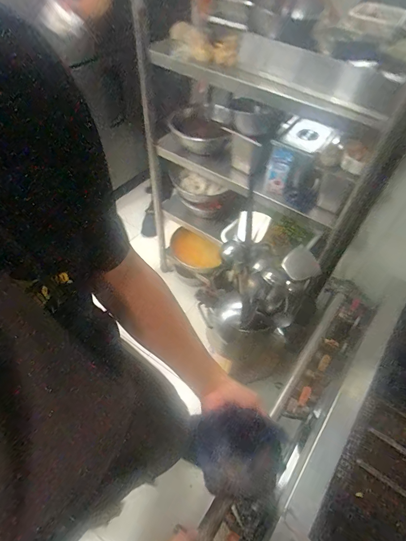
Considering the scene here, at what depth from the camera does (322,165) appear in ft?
3.11

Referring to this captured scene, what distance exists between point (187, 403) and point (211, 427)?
57mm

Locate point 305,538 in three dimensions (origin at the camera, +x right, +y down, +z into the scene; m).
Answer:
(0.152, 0.399, 0.454)

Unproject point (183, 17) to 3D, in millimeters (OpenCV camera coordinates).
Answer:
(-65, -840, 1055)

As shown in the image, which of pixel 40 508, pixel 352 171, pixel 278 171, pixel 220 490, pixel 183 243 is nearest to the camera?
pixel 40 508

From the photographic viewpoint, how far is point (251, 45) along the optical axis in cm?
86.4

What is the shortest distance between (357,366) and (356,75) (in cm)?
81.6

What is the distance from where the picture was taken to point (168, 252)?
1.63 m

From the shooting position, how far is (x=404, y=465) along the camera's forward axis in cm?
57.3

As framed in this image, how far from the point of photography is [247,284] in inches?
43.57

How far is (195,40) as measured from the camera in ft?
3.13

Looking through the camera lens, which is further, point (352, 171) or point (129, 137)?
point (129, 137)

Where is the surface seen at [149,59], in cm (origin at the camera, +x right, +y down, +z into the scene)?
(-16.7, -65.8, 99.1)

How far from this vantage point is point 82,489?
0.43m

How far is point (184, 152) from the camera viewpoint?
123.2cm

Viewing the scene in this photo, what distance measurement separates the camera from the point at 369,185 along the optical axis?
899 millimetres

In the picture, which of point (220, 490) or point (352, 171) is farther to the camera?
point (352, 171)

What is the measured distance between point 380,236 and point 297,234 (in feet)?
1.10

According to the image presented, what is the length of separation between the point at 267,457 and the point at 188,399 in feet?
0.51

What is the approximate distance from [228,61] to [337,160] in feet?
1.39

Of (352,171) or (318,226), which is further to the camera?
(318,226)

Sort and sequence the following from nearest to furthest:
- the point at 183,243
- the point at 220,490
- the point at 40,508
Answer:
the point at 40,508
the point at 220,490
the point at 183,243

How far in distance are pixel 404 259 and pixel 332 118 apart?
23.19 inches
